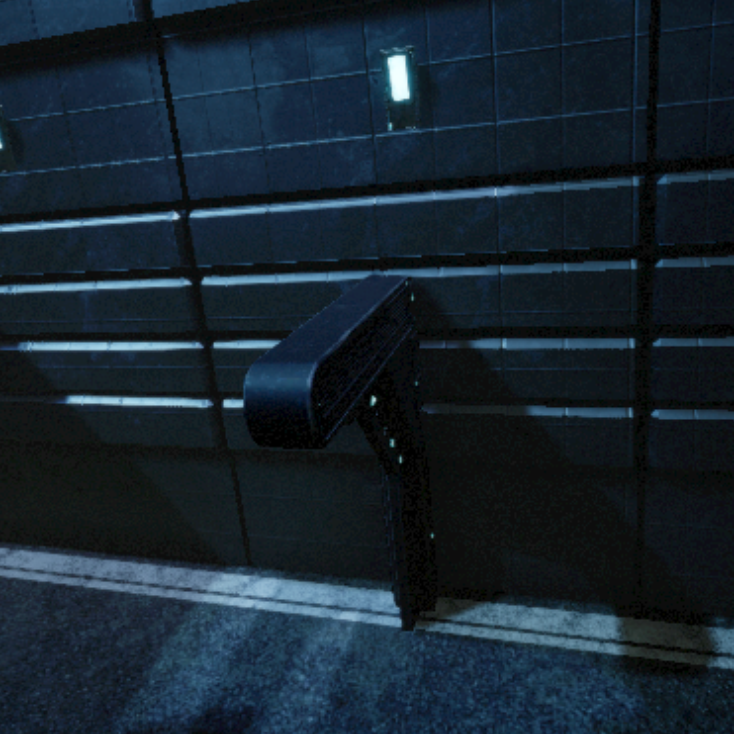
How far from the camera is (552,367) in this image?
792 cm

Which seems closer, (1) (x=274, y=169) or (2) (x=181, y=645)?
(1) (x=274, y=169)

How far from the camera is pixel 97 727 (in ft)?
26.6

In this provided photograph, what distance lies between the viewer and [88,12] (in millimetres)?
8031

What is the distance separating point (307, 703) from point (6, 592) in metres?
5.98

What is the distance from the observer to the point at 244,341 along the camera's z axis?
9.16 meters

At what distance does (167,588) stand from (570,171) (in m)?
8.79

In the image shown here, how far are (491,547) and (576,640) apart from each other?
1.59m

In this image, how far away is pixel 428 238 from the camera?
7800 mm

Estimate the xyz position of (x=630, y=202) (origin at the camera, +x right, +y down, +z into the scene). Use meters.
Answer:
(2.97, -1.87, 7.02)

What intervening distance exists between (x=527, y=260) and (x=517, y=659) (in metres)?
5.16

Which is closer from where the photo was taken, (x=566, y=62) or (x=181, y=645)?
(x=566, y=62)

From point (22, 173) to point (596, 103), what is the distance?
8.12 m

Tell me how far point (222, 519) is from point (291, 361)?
6.33 meters

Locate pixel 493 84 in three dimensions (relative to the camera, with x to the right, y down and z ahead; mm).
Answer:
(1472, -3300, 7176)

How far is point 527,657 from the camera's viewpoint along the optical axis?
8.43m

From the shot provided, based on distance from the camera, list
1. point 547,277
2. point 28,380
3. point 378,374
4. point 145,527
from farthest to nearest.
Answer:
point 145,527
point 28,380
point 547,277
point 378,374

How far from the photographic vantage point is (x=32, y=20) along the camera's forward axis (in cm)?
828

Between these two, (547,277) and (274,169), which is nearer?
(547,277)

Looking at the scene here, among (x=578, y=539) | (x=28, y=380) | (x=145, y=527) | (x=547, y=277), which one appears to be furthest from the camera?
(x=145, y=527)

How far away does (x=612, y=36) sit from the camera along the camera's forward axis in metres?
6.68

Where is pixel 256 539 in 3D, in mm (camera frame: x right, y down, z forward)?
(-1808, 2783, 10531)

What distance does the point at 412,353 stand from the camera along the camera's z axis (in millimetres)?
7945
